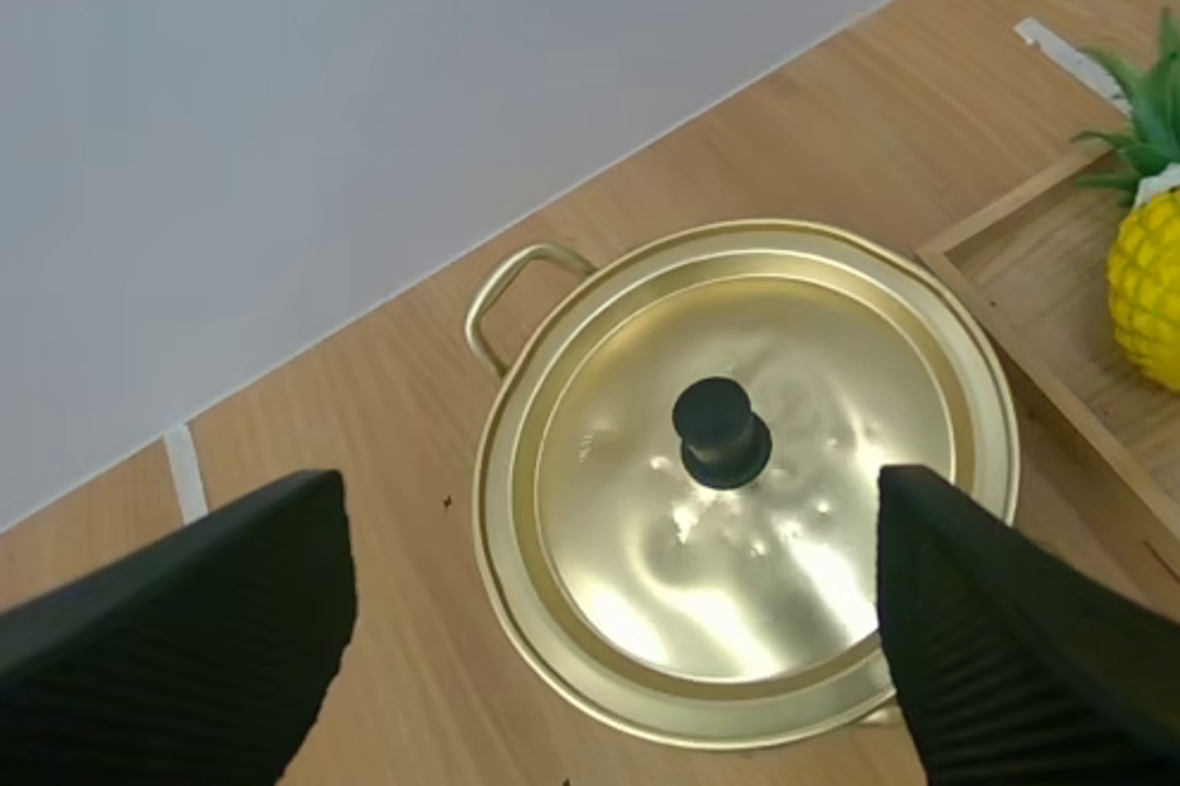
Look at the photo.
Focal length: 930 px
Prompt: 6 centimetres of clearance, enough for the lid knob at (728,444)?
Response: Yes.

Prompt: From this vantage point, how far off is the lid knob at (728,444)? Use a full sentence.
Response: The camera sees the lid knob at (728,444) at a depth of 0.261 metres.

